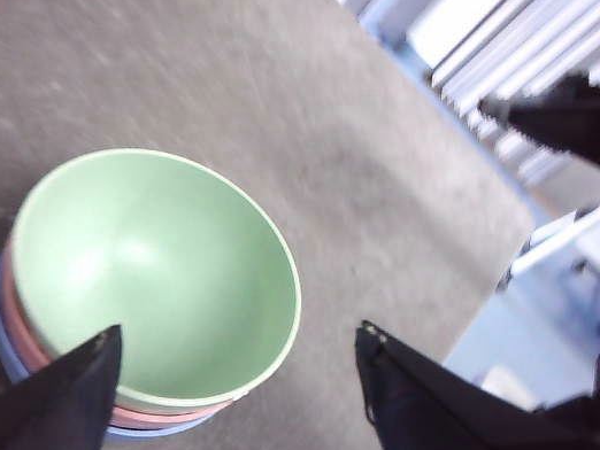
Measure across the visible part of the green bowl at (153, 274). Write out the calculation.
Real size ≈ 14.7 cm
Edge pixels: (33, 189), (276, 367)
Apparent size = sqrt((276 - 33)^2 + (367 - 189)^2) = 301 px
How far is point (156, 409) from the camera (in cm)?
23.3
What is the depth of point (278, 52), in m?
0.740
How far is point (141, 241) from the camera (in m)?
0.351
